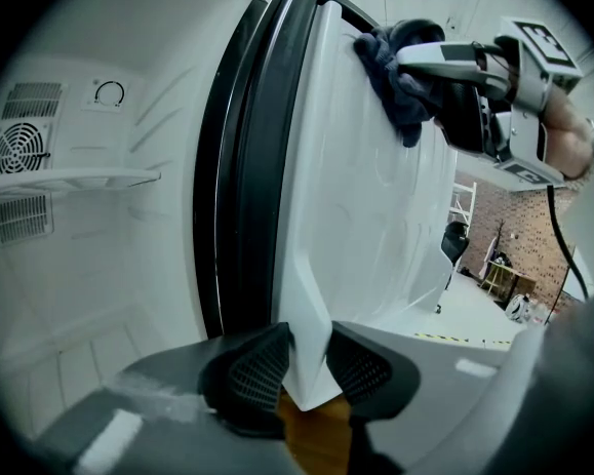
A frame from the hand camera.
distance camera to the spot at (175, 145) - 3.4 inches
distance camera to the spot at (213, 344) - 2.3 inches
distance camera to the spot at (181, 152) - 3.4 inches
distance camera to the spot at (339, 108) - 4.0 inches
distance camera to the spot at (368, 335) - 2.6 inches
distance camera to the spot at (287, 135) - 3.3 inches
